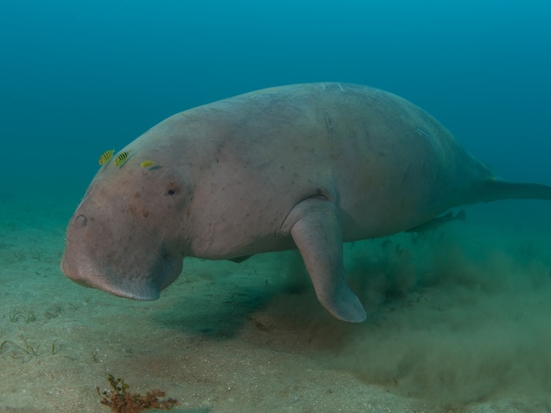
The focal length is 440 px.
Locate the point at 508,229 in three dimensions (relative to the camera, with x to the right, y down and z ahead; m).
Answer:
(8.22, 0.81, 15.44)

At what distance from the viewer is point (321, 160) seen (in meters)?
3.41

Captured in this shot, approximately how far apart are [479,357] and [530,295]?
2.39 m

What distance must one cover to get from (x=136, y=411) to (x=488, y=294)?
421 cm

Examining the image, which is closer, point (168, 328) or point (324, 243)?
point (324, 243)

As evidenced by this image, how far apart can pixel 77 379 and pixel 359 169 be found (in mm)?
2538

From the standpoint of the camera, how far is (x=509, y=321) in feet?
13.5

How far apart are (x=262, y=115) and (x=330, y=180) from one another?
72cm

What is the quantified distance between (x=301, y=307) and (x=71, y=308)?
2272 millimetres

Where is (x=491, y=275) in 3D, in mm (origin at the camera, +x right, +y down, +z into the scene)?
(2736, 872, 5544)

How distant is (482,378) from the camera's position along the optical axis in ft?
9.91

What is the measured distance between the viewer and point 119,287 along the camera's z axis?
94.8 inches

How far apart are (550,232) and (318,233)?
48.9ft

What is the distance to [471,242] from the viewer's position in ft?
35.2

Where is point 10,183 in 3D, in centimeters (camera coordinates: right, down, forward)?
(-1638, -143, 2768)

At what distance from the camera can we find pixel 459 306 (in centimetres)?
468

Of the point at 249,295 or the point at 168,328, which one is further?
the point at 249,295

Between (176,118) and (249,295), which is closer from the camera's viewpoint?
(176,118)

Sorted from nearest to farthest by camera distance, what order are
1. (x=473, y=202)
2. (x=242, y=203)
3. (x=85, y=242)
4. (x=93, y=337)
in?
(x=85, y=242)
(x=242, y=203)
(x=93, y=337)
(x=473, y=202)

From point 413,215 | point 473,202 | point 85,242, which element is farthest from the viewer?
point 473,202

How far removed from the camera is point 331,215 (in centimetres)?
325

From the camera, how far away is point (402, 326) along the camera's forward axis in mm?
4038

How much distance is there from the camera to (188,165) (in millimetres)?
2864
